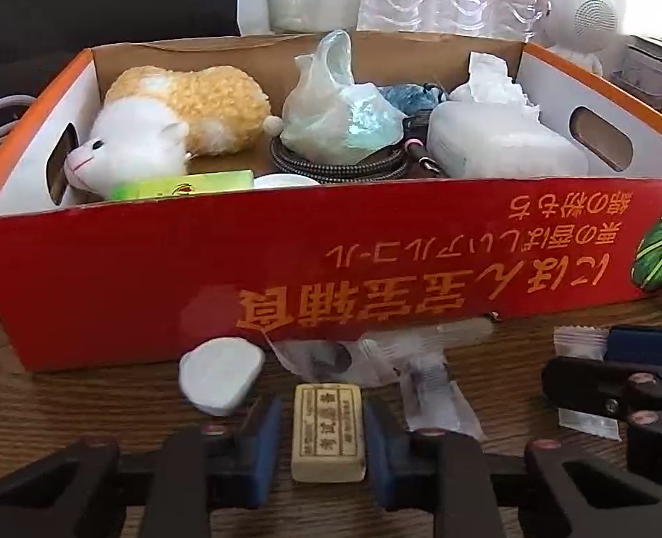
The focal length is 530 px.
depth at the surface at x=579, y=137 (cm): 32
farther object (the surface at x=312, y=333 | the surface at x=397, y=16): surface at x=397, y=16
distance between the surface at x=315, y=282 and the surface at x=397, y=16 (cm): 34
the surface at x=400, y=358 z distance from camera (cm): 18
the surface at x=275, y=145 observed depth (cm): 31
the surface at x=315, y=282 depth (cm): 17
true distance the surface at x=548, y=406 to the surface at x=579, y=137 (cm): 22
